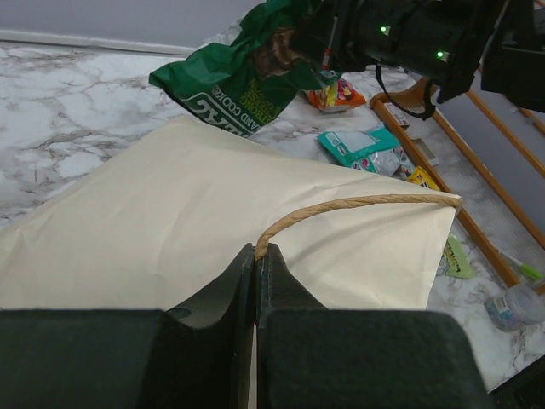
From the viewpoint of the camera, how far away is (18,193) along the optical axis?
391mm

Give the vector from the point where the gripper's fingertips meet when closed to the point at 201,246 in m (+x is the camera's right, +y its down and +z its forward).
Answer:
(-0.035, 0.003, 0.041)

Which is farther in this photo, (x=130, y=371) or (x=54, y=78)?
(x=54, y=78)

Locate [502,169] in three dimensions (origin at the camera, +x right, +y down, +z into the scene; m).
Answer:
(0.500, -0.086, 0.727)

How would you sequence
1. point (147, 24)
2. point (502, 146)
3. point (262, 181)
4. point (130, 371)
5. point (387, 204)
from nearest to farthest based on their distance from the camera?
point (130, 371) → point (387, 204) → point (262, 181) → point (147, 24) → point (502, 146)

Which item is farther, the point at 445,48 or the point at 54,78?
the point at 54,78

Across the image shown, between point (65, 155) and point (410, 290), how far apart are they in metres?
0.46

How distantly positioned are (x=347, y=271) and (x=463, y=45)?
215 mm

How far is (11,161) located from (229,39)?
30.9 centimetres

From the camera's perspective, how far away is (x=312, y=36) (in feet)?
1.11

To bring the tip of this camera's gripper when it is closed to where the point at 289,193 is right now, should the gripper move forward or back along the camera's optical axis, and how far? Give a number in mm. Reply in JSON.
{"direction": "forward", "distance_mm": 43}

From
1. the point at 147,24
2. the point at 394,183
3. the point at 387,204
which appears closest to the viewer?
the point at 387,204

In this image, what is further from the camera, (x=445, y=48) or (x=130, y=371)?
(x=445, y=48)

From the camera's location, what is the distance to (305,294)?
0.292 ft

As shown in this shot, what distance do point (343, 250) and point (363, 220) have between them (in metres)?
0.02

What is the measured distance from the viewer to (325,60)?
0.33 meters

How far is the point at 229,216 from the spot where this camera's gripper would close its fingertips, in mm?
52

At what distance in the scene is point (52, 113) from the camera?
0.47 metres

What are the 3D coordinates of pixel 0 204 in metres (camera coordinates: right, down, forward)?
(-0.315, -0.005, 0.378)

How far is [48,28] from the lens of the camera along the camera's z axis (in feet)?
1.82

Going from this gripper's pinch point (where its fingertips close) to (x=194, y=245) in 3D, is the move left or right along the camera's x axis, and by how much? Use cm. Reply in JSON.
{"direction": "left", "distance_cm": 3.9}

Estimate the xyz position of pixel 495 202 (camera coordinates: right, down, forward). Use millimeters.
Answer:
(467, -14, 703)

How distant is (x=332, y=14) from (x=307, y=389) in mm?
353

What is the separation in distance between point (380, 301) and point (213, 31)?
67.6 cm

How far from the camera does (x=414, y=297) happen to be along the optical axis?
139 mm

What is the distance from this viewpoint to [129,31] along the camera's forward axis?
0.60 m

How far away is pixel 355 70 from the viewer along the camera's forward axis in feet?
1.14
